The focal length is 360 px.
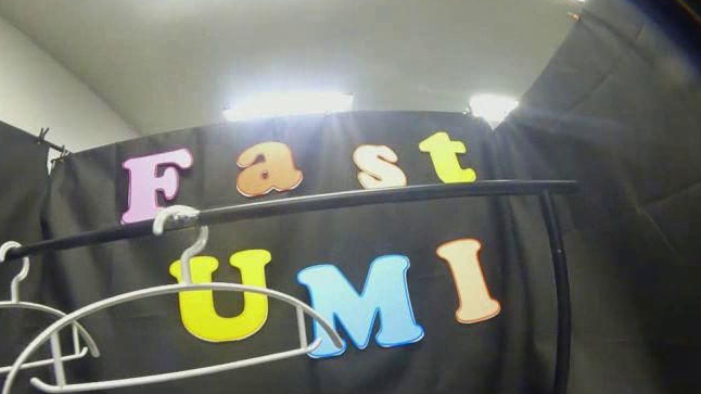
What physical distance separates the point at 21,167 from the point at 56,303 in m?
0.638

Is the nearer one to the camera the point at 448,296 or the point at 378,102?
the point at 448,296

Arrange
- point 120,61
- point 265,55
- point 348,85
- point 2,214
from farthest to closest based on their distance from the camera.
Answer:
1. point 348,85
2. point 265,55
3. point 120,61
4. point 2,214

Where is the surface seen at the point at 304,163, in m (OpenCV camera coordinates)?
(-0.159, -0.138, 1.243)

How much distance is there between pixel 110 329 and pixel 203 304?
0.322 metres

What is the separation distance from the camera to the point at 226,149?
123.2 cm

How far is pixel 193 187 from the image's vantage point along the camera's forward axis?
3.708 feet

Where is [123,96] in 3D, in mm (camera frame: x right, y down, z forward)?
(-1665, -1042, 2253)

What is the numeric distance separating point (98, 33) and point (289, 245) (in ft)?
6.541

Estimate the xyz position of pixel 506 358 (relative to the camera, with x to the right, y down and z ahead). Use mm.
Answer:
(577, 546, 986)

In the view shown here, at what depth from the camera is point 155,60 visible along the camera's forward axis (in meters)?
2.058

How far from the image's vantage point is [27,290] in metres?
0.699

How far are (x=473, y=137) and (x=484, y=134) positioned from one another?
7.5 cm

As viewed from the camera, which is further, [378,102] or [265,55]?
[378,102]

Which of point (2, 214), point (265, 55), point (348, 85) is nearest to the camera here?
point (2, 214)

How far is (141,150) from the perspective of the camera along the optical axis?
1.167 m

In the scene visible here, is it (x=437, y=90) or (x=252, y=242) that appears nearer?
(x=252, y=242)

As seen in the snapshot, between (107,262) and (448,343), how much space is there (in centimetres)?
116.5

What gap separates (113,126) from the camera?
2.236 m

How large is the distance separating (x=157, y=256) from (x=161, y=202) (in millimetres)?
224

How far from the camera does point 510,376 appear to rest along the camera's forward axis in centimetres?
96.0

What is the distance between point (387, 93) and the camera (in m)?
3.209

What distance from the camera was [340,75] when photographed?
2.833 meters
